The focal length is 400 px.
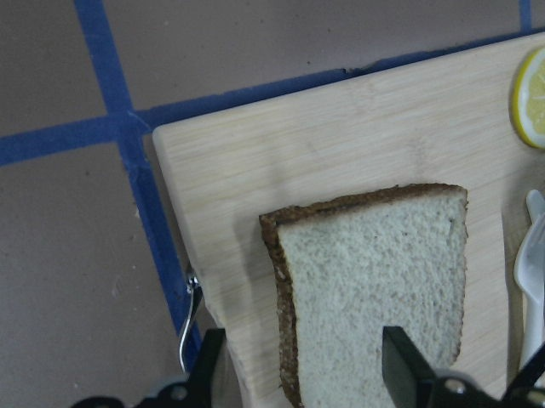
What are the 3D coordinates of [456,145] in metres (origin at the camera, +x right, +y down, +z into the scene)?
(0.098, -0.031, 0.213)

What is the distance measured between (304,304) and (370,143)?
8.2cm

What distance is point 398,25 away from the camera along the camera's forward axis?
19.9 centimetres

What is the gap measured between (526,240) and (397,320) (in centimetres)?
11.0

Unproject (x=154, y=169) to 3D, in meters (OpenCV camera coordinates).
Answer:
(-0.050, -0.014, 0.164)

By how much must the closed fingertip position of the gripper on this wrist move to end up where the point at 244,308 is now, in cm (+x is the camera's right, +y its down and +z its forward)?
(-2.5, -1.1, 1.5)

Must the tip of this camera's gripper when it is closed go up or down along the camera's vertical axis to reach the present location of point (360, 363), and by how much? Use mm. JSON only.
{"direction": "down", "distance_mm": 20}

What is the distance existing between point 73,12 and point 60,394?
5.99 inches

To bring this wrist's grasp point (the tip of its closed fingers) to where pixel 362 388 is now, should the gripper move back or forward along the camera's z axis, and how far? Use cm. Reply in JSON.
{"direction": "forward", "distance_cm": 3.5}

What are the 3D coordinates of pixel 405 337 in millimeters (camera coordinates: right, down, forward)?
(47, 48, 141)

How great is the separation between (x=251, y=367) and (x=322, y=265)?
57 mm

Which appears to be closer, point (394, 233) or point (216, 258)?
point (216, 258)

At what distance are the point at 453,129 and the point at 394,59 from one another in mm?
49

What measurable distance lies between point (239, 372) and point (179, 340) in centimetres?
3.2

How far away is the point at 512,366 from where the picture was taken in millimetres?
264

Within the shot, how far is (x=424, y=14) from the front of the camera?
204 mm

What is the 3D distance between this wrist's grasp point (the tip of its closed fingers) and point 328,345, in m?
0.03

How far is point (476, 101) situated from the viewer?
0.702 feet

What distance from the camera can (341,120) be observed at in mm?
182

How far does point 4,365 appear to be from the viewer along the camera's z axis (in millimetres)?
154

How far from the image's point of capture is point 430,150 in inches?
8.11

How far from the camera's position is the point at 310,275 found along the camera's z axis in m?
0.17

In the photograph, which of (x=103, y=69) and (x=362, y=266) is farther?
(x=362, y=266)

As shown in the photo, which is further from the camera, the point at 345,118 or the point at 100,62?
the point at 345,118

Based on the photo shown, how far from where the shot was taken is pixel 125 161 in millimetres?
160
